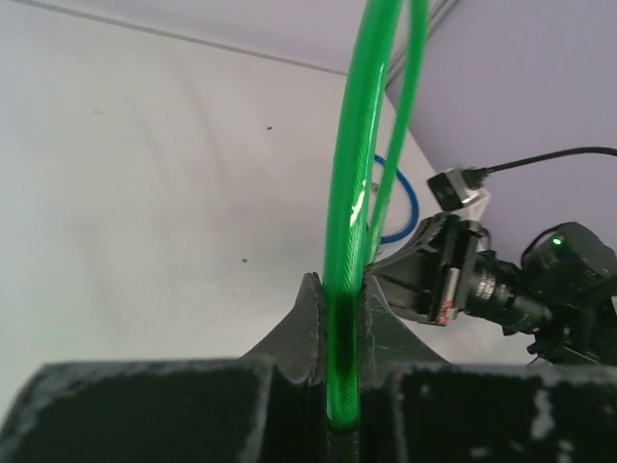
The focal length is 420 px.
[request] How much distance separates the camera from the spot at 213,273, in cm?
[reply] 48.3
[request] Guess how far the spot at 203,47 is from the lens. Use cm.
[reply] 71.1
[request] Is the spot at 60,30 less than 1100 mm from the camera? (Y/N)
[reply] Y
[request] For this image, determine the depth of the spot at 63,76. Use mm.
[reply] 530
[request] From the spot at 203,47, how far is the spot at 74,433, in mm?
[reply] 767
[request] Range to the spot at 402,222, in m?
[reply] 0.732
